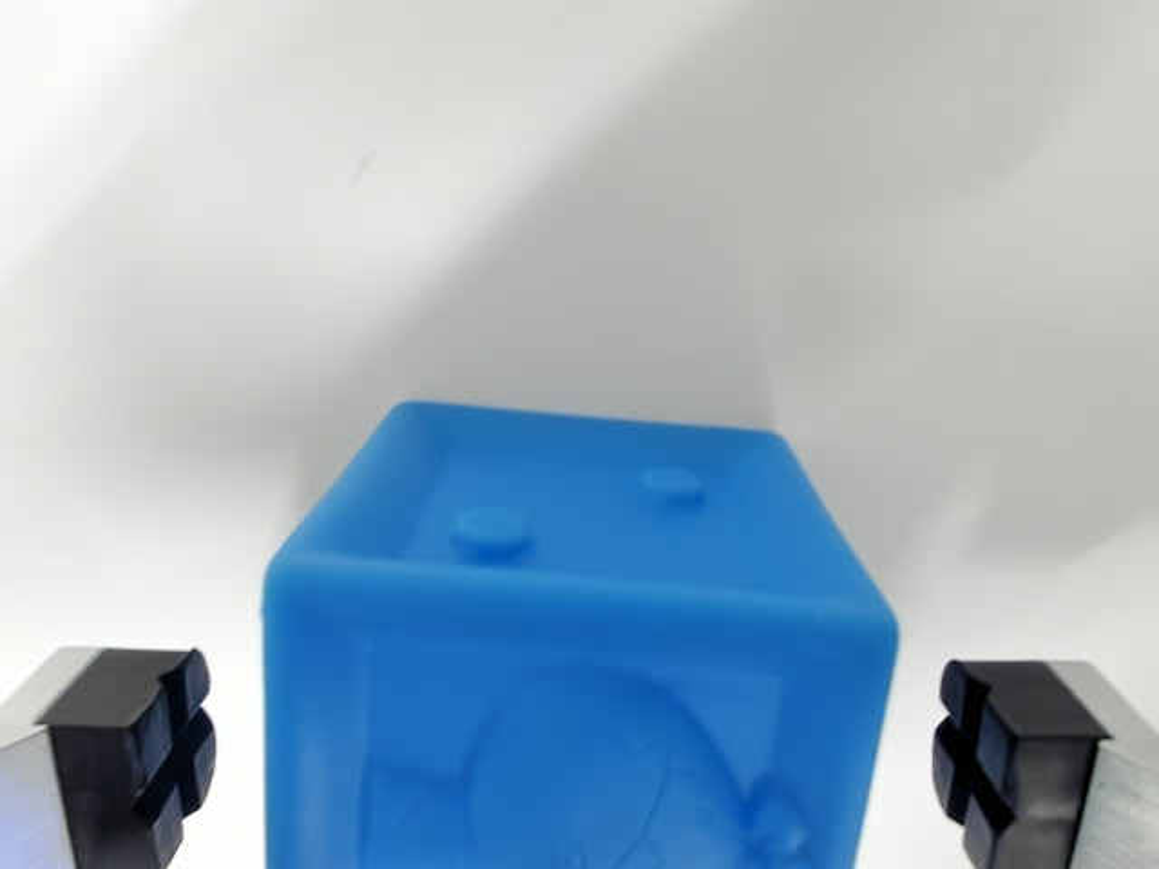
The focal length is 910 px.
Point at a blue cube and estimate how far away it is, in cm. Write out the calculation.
Pixel: (569, 641)
Endpoints: (267, 636), (895, 636)
Apparent size = 895 − 267 = 628 px
True size ≈ 5.2 cm
Depth = focal length × true size / apparent size = 910 × 5.2 / 628 = 7.5 cm
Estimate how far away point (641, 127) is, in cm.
11.3
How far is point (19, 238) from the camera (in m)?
0.117
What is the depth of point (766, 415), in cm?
12.4
